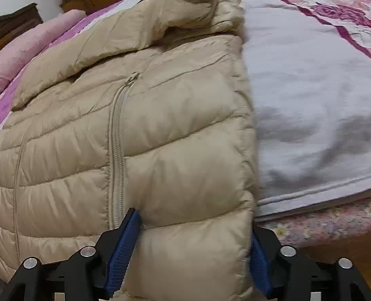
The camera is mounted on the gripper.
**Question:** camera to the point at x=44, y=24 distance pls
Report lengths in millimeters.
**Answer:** Approximately 1034 millimeters.

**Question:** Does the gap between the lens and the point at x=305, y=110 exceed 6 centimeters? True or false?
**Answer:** True.

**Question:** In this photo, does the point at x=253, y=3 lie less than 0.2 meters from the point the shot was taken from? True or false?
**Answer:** False.

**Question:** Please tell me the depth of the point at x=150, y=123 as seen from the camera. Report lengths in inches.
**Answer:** Approximately 5.0 inches.

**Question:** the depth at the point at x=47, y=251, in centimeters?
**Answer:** Approximately 12.5 centimeters.

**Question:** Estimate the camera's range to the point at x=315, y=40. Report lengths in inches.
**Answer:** Approximately 6.6 inches.

